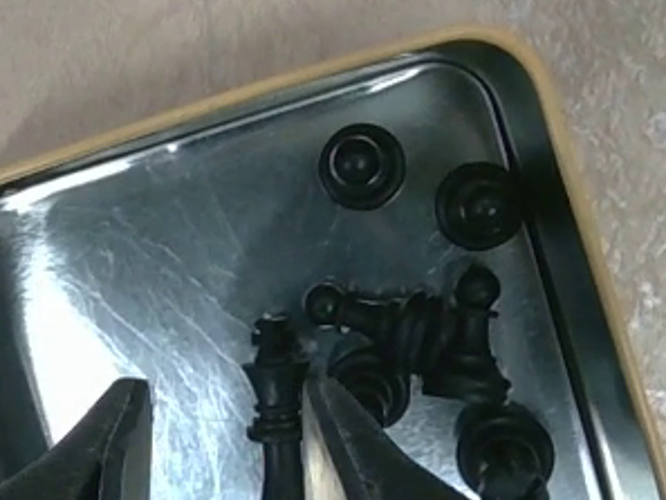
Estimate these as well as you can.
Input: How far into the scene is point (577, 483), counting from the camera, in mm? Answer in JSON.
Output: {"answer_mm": 183}
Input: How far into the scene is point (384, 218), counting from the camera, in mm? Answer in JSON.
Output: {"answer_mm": 181}
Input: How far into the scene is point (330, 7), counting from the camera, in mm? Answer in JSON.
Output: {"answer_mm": 182}
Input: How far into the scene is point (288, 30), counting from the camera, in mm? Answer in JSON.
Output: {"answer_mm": 182}
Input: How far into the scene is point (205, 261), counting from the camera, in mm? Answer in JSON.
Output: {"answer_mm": 183}
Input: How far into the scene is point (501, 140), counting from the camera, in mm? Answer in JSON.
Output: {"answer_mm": 179}
